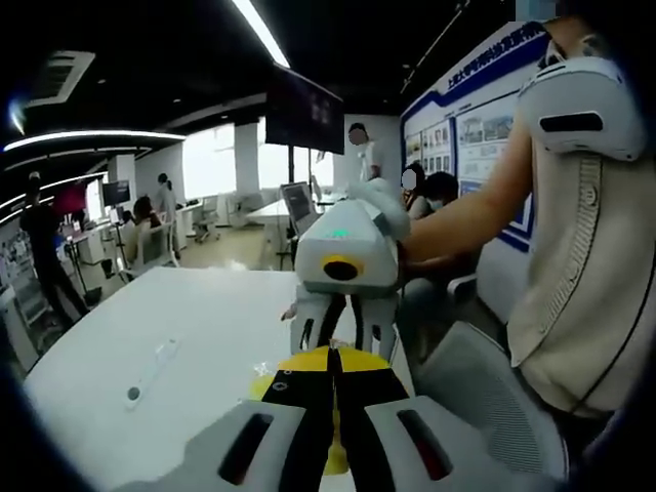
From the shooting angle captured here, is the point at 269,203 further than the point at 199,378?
Yes

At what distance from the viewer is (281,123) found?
2.355 ft

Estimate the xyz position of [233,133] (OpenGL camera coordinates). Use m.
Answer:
(-2.339, 2.661, -4.231)

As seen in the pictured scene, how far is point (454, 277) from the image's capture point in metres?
1.069

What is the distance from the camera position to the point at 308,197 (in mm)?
1142

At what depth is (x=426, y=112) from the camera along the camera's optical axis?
8.366 feet

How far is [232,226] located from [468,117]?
4.783 metres

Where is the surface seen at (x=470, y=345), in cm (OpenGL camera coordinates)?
(22.8, -16.4, -27.6)

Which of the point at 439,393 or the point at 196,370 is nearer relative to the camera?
the point at 439,393

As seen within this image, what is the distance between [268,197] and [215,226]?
1.380m

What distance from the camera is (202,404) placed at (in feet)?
0.933

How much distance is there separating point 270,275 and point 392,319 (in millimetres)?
754

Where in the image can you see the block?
(359, 360)

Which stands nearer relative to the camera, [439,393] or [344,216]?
[344,216]

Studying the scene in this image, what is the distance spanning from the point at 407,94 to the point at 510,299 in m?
3.581

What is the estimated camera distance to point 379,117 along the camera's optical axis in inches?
156.00

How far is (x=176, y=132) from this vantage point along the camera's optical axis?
3.744 metres

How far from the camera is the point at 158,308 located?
0.574m
